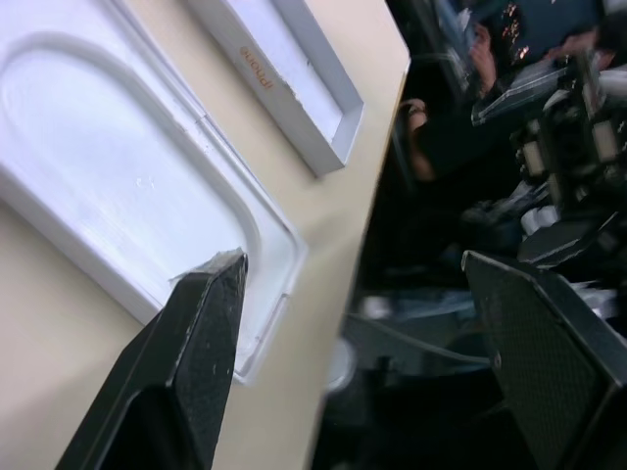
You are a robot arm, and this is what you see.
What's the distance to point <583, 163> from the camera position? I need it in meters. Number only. 0.211
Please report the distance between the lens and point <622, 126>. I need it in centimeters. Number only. 19.6
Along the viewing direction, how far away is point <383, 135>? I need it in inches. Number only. 15.9
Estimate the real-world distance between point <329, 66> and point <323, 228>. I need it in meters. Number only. 0.157
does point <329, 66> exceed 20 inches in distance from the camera no
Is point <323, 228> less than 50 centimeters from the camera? yes
